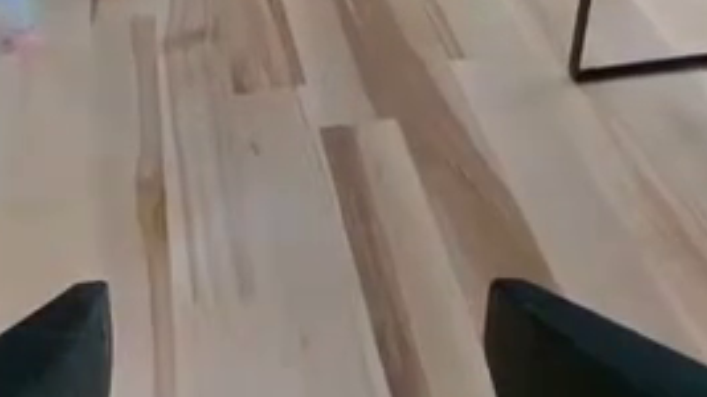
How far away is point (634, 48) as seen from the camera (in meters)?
0.535

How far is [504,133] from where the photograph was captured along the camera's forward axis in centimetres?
47.8

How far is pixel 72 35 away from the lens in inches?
21.12

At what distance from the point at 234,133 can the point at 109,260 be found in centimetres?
10.8

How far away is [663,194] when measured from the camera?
0.449m

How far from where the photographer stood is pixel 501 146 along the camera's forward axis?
1.546 feet

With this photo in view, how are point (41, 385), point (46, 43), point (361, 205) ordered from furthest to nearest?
point (46, 43)
point (361, 205)
point (41, 385)

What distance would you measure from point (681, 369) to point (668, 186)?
39.1cm

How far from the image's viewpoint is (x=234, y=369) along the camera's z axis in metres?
0.366

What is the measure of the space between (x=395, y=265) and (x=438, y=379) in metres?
0.064

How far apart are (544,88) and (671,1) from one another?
13.0 cm

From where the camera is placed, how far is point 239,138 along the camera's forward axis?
18.48 inches

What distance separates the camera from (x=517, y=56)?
527mm

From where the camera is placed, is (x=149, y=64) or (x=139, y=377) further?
(x=149, y=64)

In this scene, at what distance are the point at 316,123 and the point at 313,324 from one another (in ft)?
0.449

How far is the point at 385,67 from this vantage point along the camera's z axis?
20.43 inches

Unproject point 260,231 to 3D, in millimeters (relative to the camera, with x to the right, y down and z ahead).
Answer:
(-47, 16, 422)

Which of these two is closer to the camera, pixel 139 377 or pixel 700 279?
pixel 139 377

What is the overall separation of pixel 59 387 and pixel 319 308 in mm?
315

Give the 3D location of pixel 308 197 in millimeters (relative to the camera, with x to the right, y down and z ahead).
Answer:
(-24, -1, 440)

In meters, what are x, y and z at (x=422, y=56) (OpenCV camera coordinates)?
(0.040, -0.086, 0.526)

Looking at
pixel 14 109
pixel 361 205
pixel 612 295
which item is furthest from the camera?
pixel 14 109

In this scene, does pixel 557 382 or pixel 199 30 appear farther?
pixel 199 30
